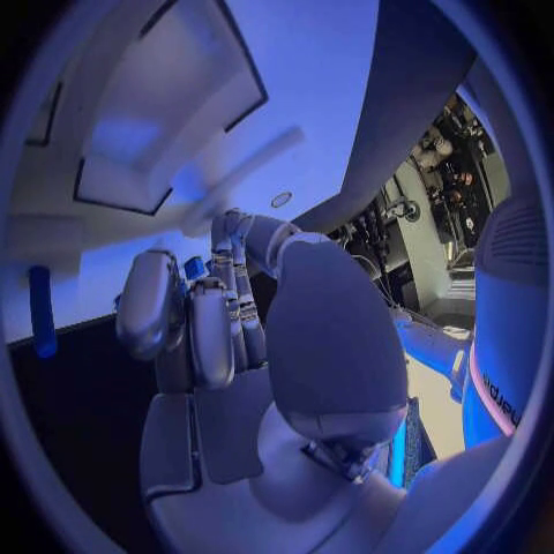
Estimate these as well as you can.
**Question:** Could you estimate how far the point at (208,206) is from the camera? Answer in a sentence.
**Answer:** It's roughly 0.109 m from the lens.

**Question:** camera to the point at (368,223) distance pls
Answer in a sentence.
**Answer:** The point at (368,223) sits about 0.533 m away.

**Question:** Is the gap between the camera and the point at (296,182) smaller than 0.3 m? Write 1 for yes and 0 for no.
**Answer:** 1

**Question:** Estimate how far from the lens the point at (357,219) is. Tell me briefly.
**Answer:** 0.586 m.

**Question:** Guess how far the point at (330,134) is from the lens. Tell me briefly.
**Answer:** Close to 0.097 m.

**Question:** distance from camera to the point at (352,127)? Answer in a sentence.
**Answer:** I'd say 0.097 m.

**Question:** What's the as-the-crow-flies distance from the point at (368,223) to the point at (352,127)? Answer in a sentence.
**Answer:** That's roughly 0.538 m.

